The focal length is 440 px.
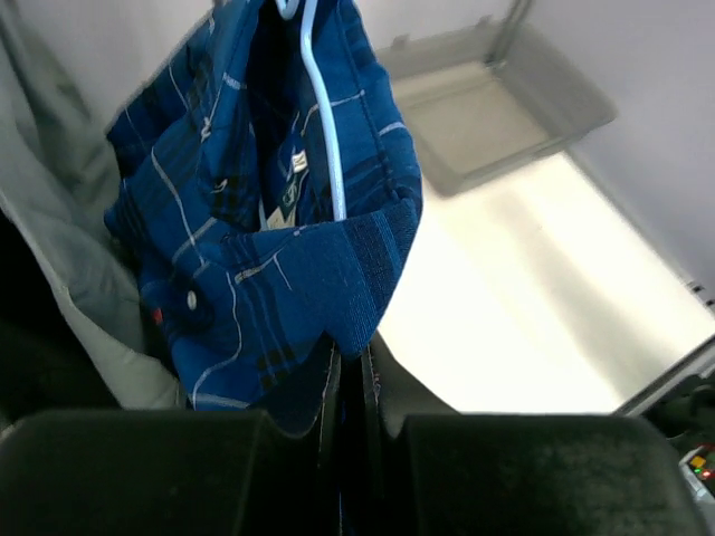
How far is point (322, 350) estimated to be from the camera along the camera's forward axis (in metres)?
0.110

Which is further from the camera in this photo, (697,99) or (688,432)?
(697,99)

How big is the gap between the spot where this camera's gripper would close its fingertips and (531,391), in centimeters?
54.2

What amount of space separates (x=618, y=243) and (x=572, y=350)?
24.8cm

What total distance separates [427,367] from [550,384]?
0.182m

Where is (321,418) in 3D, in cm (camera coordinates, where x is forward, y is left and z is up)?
(7.1, 0.6, -2.4)

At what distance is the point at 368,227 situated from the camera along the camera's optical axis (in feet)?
0.388

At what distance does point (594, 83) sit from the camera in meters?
0.838

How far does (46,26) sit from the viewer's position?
521mm

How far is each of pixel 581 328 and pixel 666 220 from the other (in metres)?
0.337

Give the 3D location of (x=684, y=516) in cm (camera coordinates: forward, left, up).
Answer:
(2.9, -2.2, -1.7)

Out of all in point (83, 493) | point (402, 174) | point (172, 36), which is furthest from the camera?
point (172, 36)

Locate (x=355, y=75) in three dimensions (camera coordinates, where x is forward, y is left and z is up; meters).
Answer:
(0.154, 0.001, 0.070)

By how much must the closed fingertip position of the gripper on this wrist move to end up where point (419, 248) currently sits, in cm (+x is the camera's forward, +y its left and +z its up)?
(54.5, -9.8, 5.7)

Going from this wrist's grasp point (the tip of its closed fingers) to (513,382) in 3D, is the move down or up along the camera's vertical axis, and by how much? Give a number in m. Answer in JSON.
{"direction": "down", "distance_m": 0.137}

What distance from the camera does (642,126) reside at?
31.20 inches

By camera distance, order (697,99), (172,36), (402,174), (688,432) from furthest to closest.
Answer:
1. (697,99)
2. (172,36)
3. (688,432)
4. (402,174)

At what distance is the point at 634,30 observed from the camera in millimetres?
747

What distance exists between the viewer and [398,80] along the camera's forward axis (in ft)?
2.779

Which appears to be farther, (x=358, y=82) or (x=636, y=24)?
(x=636, y=24)

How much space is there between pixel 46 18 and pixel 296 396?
652 millimetres

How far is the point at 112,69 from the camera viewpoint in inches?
23.75

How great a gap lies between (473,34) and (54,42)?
721 mm

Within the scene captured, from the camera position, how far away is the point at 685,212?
0.785 meters

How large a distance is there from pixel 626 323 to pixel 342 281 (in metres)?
0.722

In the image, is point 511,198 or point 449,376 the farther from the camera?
point 511,198

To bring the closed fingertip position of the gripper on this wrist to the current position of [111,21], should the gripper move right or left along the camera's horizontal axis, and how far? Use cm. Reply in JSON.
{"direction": "left", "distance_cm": 31.6}
